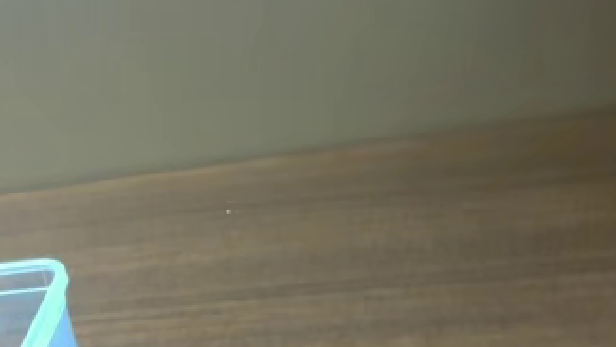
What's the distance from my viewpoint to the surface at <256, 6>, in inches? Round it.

23 inches.

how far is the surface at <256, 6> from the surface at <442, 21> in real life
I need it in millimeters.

175 millimeters.

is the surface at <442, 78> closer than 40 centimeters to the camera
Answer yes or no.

No.

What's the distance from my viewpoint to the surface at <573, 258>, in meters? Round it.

0.43 meters.

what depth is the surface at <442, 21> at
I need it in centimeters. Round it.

59 centimeters.

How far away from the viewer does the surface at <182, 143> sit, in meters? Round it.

0.63 meters.

